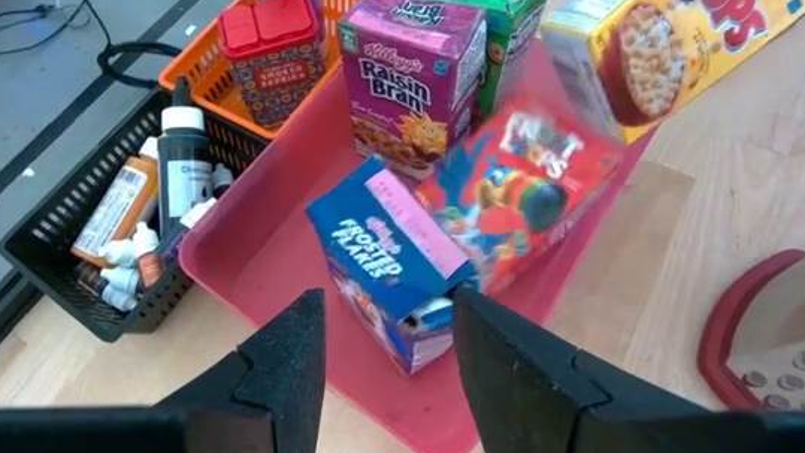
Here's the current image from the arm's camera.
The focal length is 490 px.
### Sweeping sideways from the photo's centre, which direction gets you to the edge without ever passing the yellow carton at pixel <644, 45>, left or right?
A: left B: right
A

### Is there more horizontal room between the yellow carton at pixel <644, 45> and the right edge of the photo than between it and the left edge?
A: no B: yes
A

